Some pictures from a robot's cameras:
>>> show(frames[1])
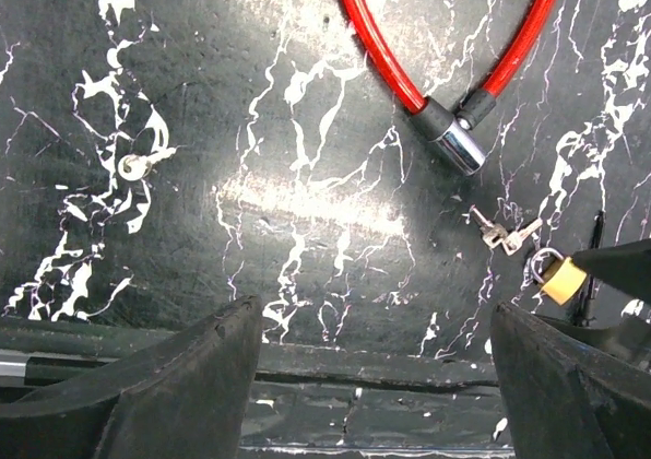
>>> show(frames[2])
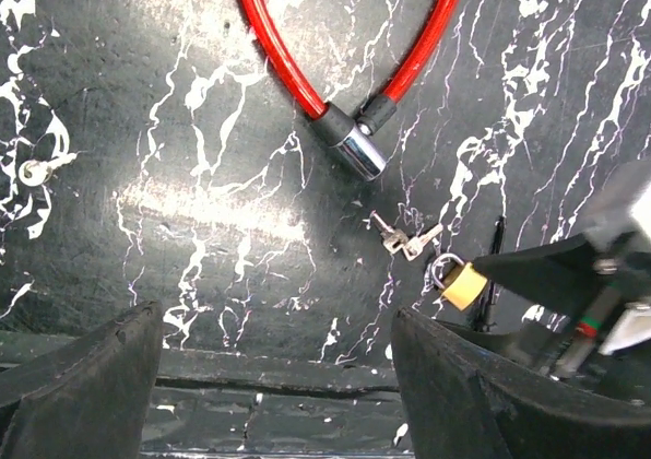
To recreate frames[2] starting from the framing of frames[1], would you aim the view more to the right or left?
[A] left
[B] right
B
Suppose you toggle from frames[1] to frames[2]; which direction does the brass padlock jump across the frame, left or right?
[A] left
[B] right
A
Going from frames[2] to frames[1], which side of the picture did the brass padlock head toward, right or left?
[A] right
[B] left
A
